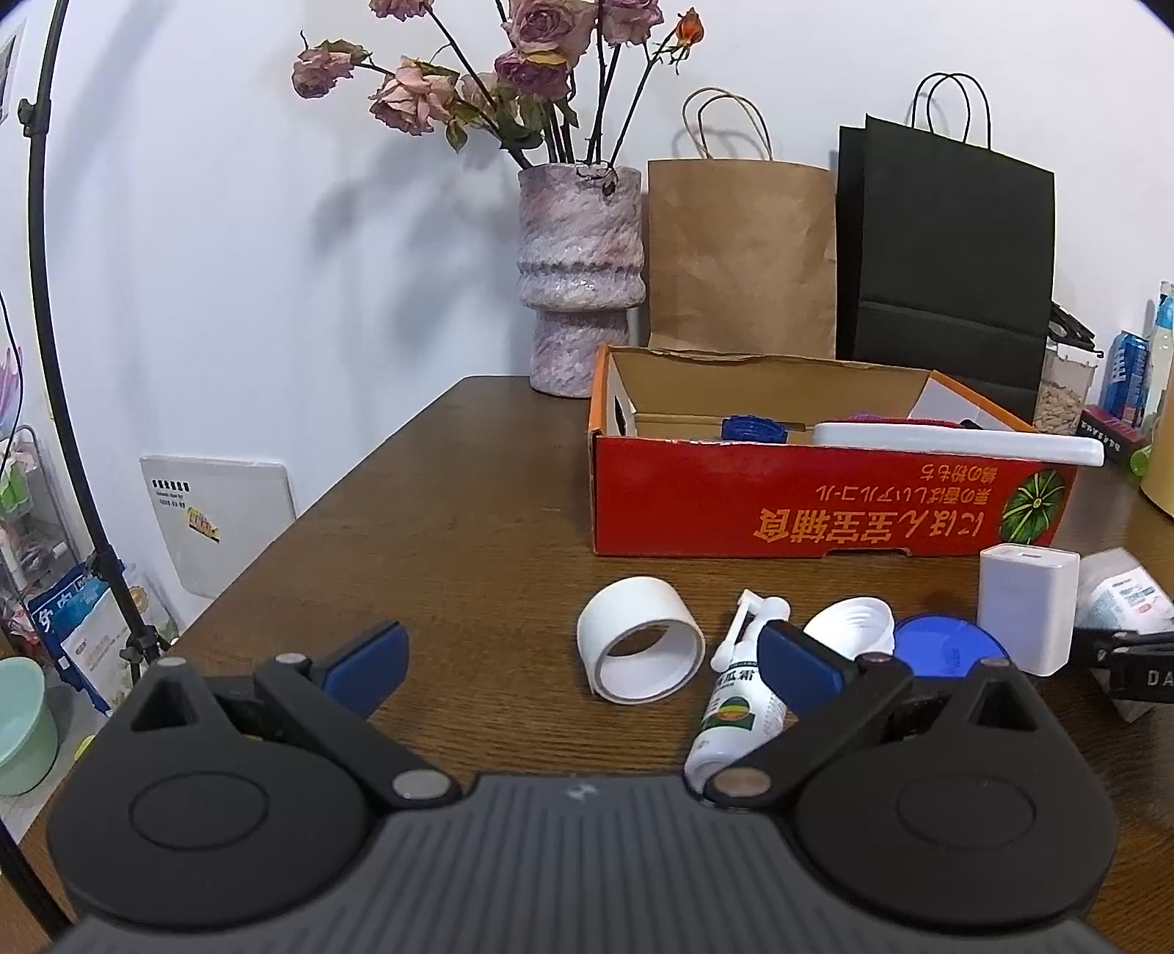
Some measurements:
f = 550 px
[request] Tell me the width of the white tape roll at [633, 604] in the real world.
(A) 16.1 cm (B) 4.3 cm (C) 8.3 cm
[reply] B
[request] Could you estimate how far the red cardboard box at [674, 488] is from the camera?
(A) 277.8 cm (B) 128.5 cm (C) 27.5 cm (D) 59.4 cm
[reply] C
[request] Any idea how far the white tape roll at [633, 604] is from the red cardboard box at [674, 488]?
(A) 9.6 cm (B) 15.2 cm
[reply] A
